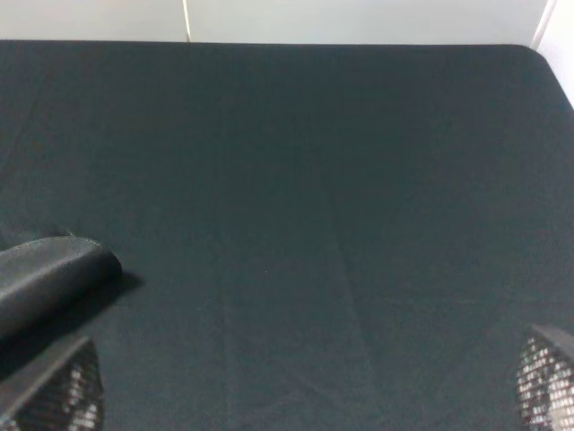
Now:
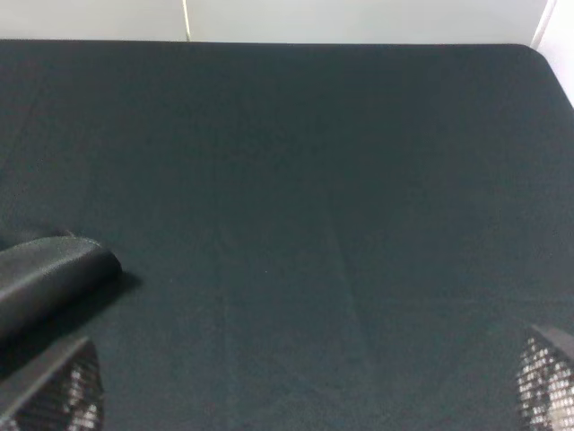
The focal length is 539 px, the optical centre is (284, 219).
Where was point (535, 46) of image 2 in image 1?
[535, 46]
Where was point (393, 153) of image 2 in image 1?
[393, 153]
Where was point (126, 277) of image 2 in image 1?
[127, 278]
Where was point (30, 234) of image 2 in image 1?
[30, 234]
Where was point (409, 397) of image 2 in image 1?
[409, 397]
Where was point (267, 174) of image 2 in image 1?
[267, 175]
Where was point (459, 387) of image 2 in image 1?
[459, 387]
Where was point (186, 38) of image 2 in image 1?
[187, 38]
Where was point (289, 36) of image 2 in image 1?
[289, 37]
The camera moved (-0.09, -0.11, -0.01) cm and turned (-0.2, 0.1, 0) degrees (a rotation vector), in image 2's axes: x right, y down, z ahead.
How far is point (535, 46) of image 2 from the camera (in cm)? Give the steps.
In image 1: (535, 46)
Lens distortion: small
With the camera's turn undone = (535, 46) rotated by (0.2, -0.1, 0) degrees = (534, 44)
Shift in y = 44 - 46 = -2 px, too small to triangulate
Depth by eye ≈ 73.4 cm
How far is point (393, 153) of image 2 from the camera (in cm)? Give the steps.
In image 1: (393, 153)
Lens distortion: small
With the camera's turn undone = (393, 153) rotated by (0.2, -0.1, 0) degrees = (392, 151)
Shift in y = 151 - 153 = -2 px, too small to triangulate
Depth by eye ≈ 53.0 cm
